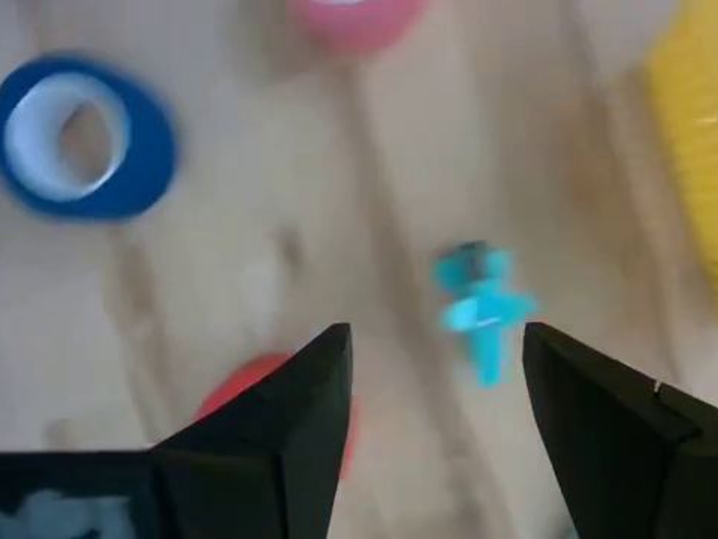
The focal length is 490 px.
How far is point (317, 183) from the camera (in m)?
0.205
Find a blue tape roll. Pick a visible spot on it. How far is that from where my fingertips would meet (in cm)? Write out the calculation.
Where the fingertips would meet: pixel (450, 350), depth ≈ 10.9 cm
Blue tape roll: pixel (62, 83), depth ≈ 17.6 cm
Ahead = object depth − fingertip depth = 17.6 − 10.9 = 6.7 cm
Right of the fingertips ≈ -13.5 cm
Down from the fingertips ≈ -8.5 cm
Distance = √(ahead² + right² + down²) = √(6.7² + (-13.5)² + (-8.5)²) = 17.3 cm
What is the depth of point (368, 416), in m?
0.213
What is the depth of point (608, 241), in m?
0.208
